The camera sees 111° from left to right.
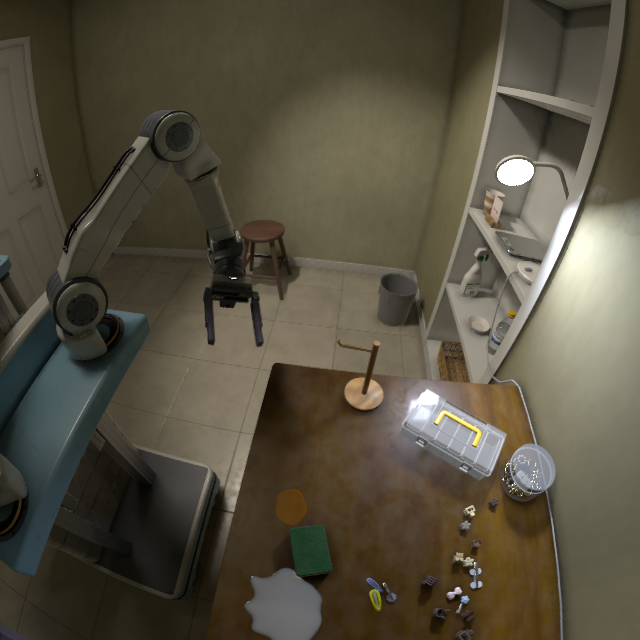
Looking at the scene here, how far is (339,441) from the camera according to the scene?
27.48 inches

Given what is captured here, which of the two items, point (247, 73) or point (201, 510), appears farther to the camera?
point (247, 73)

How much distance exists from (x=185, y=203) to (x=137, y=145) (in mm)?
2057

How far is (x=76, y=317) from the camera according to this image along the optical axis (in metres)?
0.45

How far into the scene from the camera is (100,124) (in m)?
1.83

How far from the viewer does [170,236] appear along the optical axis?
8.145 ft

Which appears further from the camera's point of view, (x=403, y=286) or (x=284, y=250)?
(x=284, y=250)

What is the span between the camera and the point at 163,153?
45.1cm

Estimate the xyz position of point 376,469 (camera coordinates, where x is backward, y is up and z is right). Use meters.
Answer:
(-0.649, -0.319, 0.120)

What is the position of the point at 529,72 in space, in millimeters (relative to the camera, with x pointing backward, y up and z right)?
(-874, 997, 844)

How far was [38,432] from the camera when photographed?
38.0 centimetres

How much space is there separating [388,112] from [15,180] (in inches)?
96.53

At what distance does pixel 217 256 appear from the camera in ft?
2.16

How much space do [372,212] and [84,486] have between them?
2.20 m

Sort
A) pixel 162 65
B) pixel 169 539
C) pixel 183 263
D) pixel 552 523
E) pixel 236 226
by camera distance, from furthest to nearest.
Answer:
1. pixel 183 263
2. pixel 236 226
3. pixel 162 65
4. pixel 169 539
5. pixel 552 523

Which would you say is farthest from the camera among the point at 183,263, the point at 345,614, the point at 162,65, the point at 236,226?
the point at 183,263

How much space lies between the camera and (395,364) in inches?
73.06

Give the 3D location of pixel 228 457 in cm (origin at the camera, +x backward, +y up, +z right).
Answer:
(-138.4, -62.9, -41.8)

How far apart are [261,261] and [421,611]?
2443 millimetres

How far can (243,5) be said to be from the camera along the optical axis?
1295 millimetres

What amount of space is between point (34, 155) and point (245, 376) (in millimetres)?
2127

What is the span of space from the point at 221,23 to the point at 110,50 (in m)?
0.88

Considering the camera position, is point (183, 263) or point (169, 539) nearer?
point (169, 539)
